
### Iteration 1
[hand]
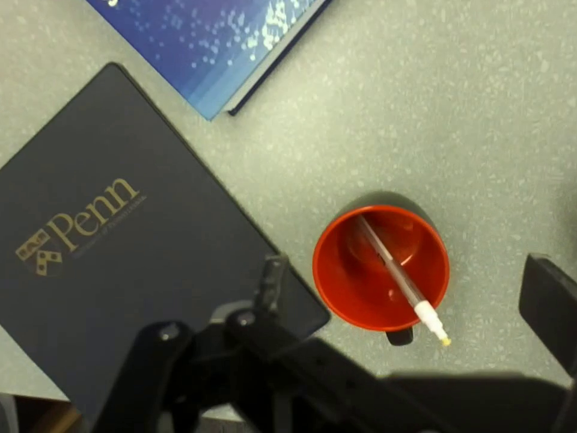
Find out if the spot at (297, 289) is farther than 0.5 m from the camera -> no
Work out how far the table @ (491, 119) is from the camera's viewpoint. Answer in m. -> 0.323 m from the camera.
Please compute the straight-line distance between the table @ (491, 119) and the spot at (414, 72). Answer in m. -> Best guess: 0.068 m.
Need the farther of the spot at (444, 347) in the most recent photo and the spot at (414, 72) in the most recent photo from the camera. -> The spot at (444, 347) in the most recent photo.

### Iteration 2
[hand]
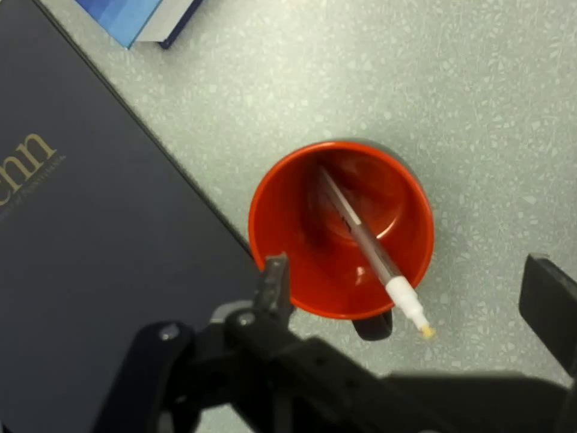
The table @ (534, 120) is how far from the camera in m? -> 0.248 m, roughly.
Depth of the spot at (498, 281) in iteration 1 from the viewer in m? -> 0.353 m from the camera.
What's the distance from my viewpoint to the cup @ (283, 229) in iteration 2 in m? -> That's 0.247 m.
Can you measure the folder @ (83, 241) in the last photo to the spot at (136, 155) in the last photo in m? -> Estimated: 0.079 m.
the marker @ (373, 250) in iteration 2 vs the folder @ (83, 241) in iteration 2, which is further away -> The folder is the farther one.
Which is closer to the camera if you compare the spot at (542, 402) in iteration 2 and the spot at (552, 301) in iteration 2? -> The spot at (542, 402) in iteration 2, by the look of it.
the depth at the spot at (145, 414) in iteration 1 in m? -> Depth: 0.085 m.
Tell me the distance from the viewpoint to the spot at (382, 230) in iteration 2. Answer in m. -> Roughly 0.277 m from the viewpoint.
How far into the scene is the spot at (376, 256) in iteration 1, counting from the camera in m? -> Approximately 0.360 m.
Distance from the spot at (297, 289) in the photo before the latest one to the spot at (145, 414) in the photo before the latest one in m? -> Looks like 0.310 m.
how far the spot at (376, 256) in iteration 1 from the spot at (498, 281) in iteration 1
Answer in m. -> Best guess: 0.103 m.
